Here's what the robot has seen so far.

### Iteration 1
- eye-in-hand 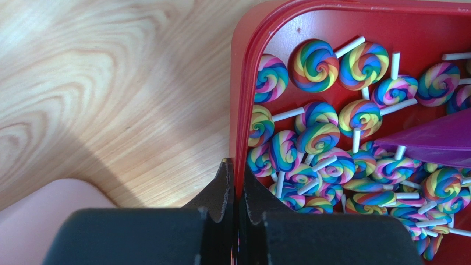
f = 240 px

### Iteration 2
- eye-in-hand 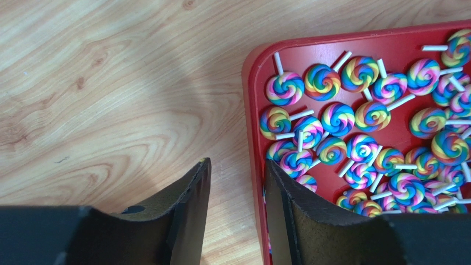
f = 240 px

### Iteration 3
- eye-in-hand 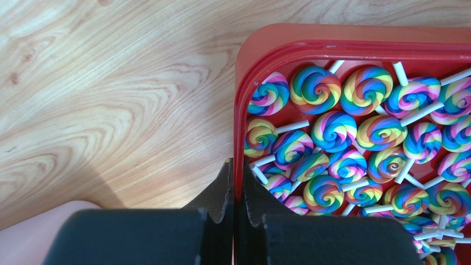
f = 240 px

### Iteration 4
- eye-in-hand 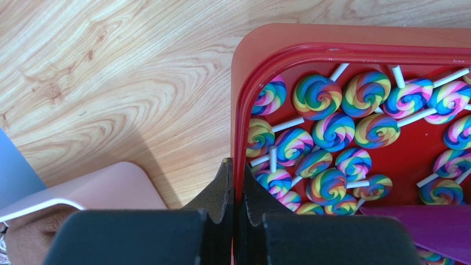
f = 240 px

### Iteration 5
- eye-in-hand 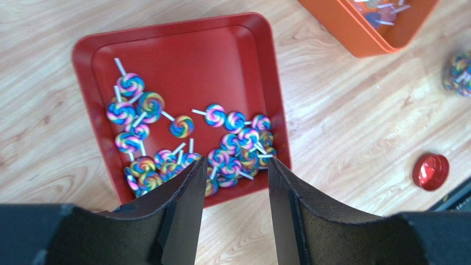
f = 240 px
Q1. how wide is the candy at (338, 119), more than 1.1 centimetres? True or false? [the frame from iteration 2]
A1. true

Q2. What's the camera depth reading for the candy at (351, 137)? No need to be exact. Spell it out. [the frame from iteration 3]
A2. fifteen centimetres

